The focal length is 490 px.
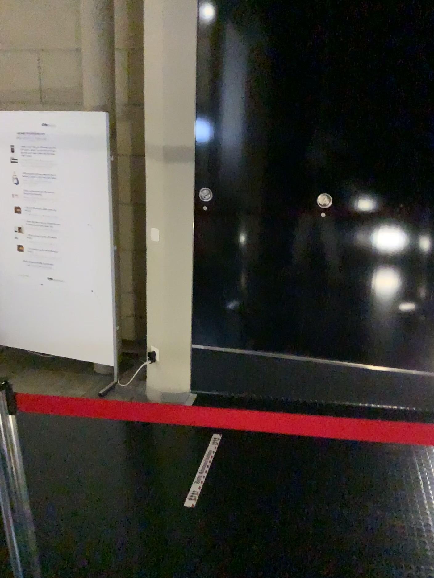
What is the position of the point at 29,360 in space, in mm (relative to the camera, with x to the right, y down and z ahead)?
(-1545, 589, 4052)

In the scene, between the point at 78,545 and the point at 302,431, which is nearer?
the point at 302,431

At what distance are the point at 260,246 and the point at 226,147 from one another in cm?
61

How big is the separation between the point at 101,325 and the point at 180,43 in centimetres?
201

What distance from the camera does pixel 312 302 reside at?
291 cm

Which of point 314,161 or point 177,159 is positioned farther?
point 177,159

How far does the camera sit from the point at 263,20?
2.56 m

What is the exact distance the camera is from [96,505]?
7.37ft

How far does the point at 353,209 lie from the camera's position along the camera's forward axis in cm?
273

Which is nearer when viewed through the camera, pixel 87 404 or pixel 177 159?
pixel 87 404

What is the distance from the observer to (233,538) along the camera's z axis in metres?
2.05

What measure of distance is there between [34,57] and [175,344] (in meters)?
2.68

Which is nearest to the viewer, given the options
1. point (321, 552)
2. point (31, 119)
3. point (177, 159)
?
point (321, 552)

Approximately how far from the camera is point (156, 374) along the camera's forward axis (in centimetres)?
341

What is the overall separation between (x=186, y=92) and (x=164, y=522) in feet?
7.33

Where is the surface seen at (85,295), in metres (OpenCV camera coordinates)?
(-0.97, 0.05, 3.61)

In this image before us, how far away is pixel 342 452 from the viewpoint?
8.50 ft

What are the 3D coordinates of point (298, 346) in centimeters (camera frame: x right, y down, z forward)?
(49, 35, 299)

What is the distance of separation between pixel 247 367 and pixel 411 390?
38.5 inches

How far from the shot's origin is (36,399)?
120 centimetres

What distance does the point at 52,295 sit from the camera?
3729 mm

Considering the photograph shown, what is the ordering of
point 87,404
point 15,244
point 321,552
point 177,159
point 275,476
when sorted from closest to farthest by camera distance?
point 87,404 → point 321,552 → point 275,476 → point 177,159 → point 15,244

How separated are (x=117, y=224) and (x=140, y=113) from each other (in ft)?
2.75
